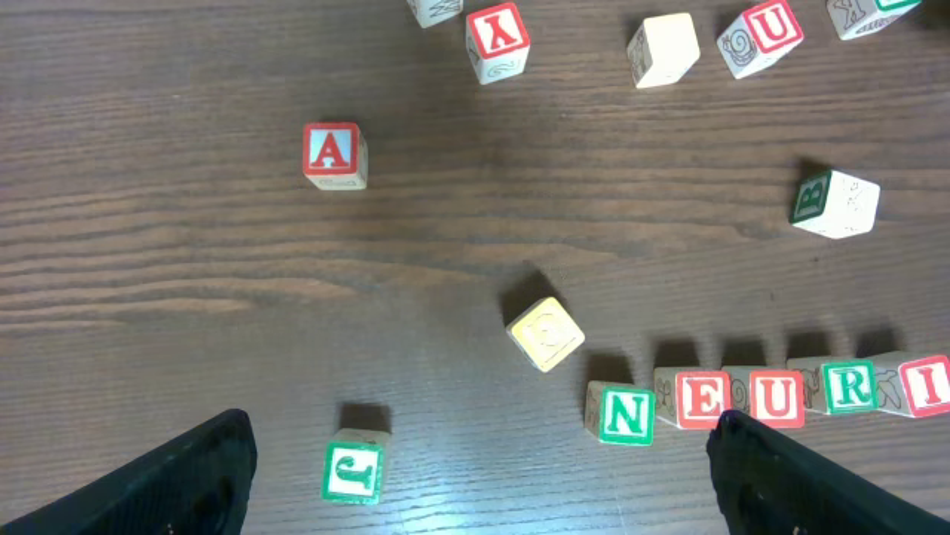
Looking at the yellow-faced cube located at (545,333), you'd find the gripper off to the left in this shot.
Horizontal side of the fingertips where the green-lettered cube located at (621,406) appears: right
